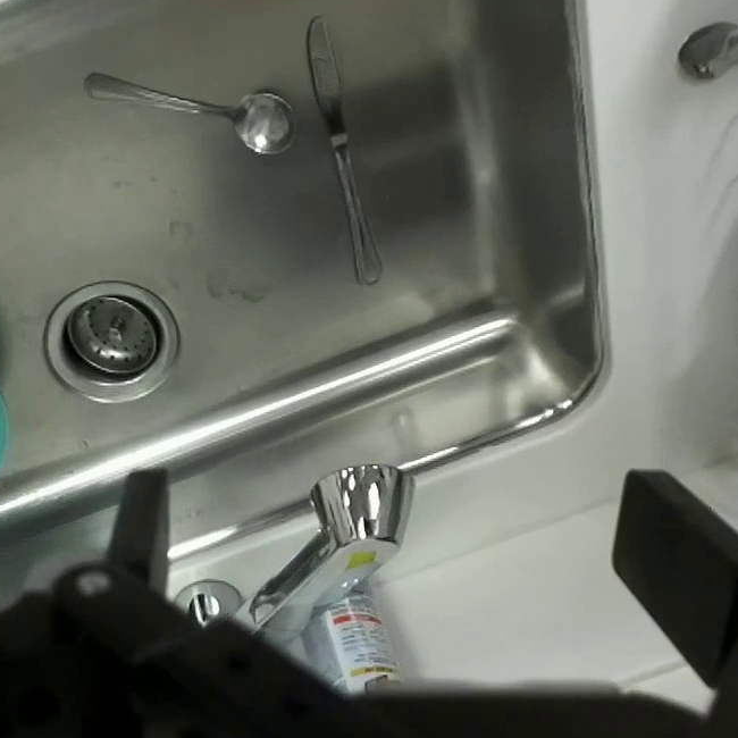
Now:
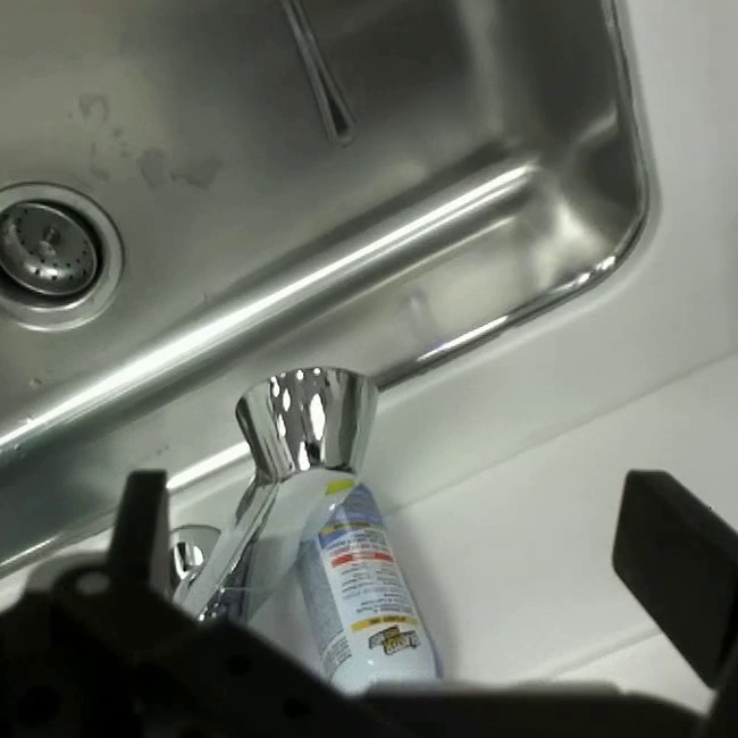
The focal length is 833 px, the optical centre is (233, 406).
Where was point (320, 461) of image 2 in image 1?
[376, 529]
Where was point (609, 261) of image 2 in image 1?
[567, 403]
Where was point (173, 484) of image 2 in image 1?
[191, 545]
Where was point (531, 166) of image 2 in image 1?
[512, 319]
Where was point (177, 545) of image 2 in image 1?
[197, 596]
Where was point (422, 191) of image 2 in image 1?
[426, 328]
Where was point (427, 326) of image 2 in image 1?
[411, 440]
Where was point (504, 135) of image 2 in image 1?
[494, 293]
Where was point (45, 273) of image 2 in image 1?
[106, 353]
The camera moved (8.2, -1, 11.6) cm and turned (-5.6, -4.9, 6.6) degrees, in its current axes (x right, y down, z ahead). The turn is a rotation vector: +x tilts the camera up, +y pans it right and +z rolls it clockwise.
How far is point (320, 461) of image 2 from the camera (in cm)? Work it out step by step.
Same point in image 1: (376, 529)
Lens distortion: small
Without the rotation = (376, 529) rotated by (5.6, 4.9, -6.6) degrees = (458, 427)
Shift in x = 458 - 320 = 138 px
Pixels from centre = 458 - 233 = 225 px
Depth = (focal length · move right - pixels from centre · move ahead) / shift = (833 · 8.2 - 225 · 11.6) / 138 = (6830.6 - 2610) / 138 = 4220.6 / 138 = 30.6 cm
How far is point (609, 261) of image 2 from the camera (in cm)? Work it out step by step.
Same point in image 1: (567, 403)
Lens distortion: small
Without the rotation = (567, 403) rotated by (5.6, 4.9, -6.6) degrees = (648, 275)
Shift in x = 648 - 609 = 39 px
Pixels from centre = 648 - 233 = 415 px
Depth = (focal length · move right - pixels from centre · move ahead) / shift = (833 · 8.2 - 415 · 11.6) / 39 = (6830.6 - 4814) / 39 = 2016.6 / 39 = 51.7 cm
